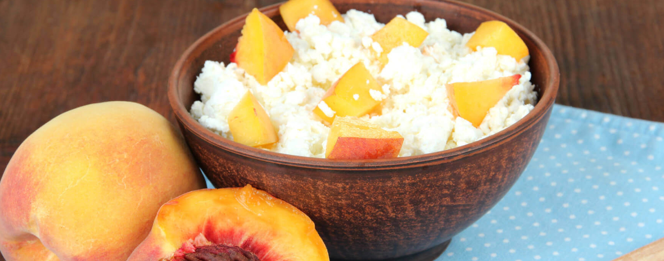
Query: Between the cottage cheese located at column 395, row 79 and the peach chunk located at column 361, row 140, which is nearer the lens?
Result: the peach chunk
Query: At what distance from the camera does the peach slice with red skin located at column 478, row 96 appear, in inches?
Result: ~13.1 in
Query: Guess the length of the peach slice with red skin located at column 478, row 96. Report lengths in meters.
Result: ~0.028 m
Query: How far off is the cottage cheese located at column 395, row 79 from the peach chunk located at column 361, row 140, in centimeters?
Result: ~5.3 cm
